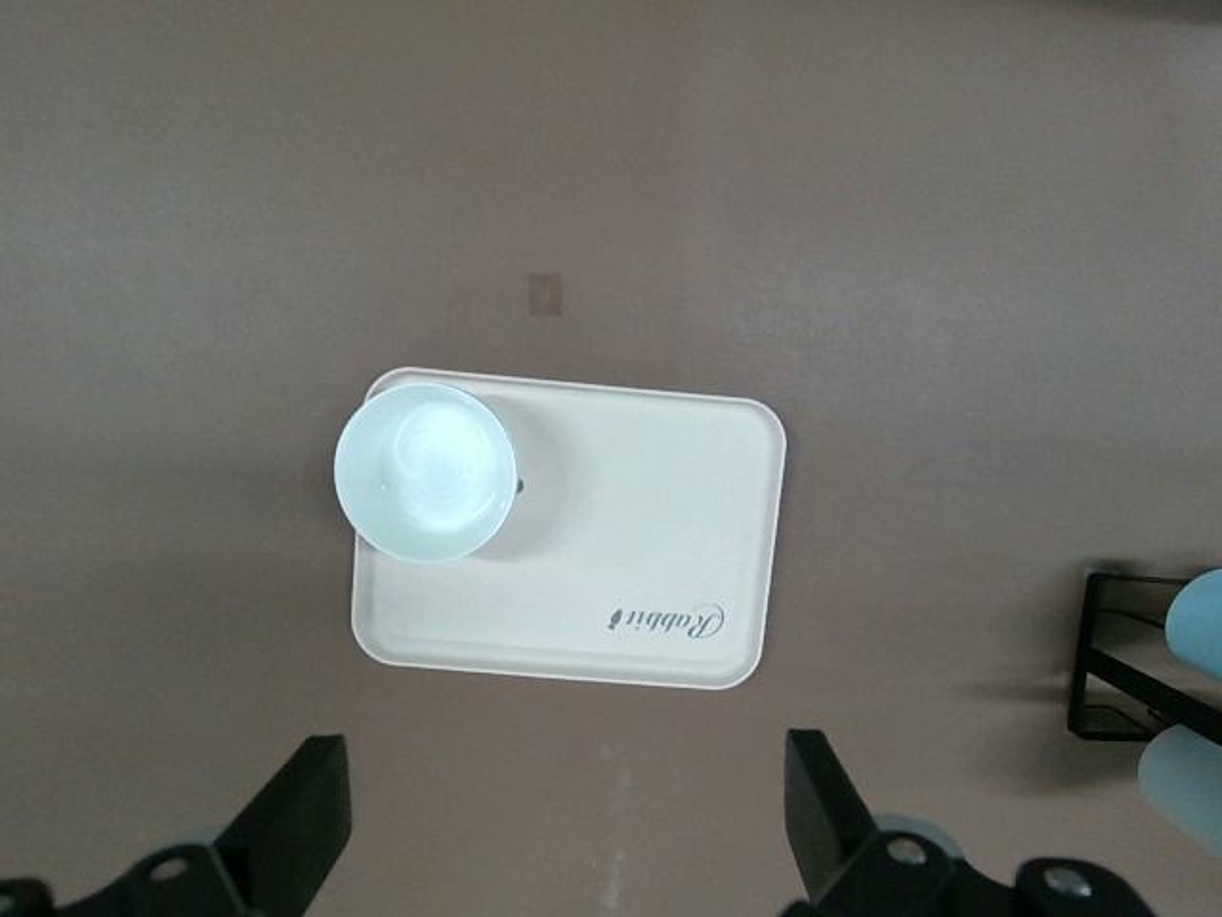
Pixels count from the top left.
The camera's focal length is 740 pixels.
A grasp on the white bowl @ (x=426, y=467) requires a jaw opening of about 11.8 cm.
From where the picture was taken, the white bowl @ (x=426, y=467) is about 52.4 cm away.
